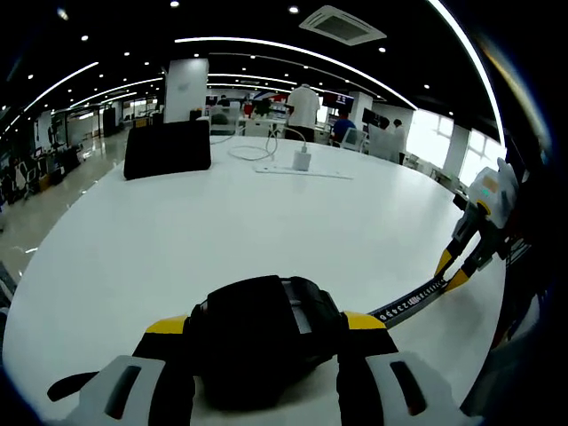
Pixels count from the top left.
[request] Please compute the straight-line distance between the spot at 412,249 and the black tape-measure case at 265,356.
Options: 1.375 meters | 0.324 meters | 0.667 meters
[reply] 0.324 meters
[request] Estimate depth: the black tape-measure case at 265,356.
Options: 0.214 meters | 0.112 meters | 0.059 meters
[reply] 0.059 meters
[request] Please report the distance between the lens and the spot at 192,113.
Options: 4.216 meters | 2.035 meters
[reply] 4.216 meters
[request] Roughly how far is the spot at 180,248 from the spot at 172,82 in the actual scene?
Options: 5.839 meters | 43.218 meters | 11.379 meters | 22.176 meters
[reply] 5.839 meters
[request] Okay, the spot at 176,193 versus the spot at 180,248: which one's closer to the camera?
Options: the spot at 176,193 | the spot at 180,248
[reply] the spot at 180,248
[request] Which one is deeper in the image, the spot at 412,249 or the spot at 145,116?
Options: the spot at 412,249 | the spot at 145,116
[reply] the spot at 145,116
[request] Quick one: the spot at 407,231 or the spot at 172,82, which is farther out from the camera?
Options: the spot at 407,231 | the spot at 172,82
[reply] the spot at 172,82
